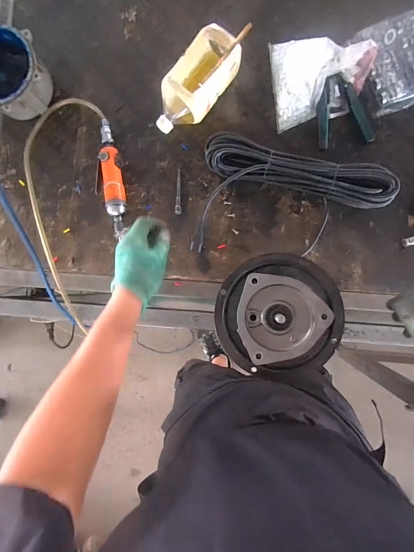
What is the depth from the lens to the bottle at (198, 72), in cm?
56.8
